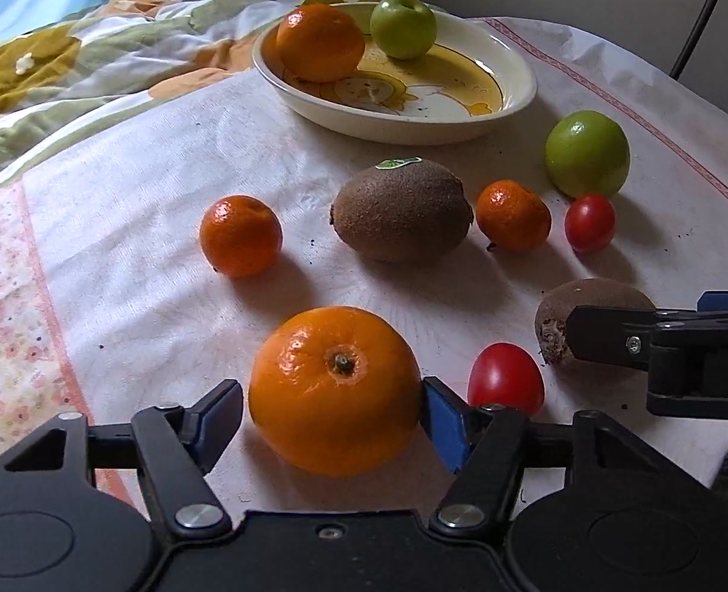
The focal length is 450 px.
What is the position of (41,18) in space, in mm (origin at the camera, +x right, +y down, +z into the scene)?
(-969, -854, 887)

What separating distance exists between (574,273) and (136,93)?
0.662m

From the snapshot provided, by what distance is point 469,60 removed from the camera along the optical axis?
0.330m

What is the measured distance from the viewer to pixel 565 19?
0.752 meters

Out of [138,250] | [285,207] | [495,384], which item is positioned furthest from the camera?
[285,207]

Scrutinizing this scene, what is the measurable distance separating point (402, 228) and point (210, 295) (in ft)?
0.299

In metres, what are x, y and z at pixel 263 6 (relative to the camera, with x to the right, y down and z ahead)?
(-0.186, -0.563, 0.717)

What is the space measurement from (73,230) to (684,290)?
14.32 inches

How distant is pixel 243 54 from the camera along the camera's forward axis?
0.661 meters

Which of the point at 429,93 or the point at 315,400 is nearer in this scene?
the point at 315,400

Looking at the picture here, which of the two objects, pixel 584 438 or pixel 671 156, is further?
pixel 671 156

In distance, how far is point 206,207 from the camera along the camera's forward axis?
0.741 ft

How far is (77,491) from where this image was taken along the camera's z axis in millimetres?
58

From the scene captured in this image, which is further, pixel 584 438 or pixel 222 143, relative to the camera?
pixel 222 143

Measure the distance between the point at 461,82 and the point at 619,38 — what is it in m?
0.686

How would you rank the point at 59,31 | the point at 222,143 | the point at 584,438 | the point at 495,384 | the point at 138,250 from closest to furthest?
1. the point at 584,438
2. the point at 495,384
3. the point at 138,250
4. the point at 222,143
5. the point at 59,31

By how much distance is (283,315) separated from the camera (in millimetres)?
193

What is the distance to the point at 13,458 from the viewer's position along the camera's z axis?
0.065 meters

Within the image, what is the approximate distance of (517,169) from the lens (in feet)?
0.871

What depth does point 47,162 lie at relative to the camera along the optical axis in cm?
24.4

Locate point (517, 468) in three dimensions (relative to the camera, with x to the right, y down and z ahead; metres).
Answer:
(0.030, 0.033, 0.078)

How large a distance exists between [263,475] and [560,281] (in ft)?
0.558

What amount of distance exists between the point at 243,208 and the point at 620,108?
0.359 meters
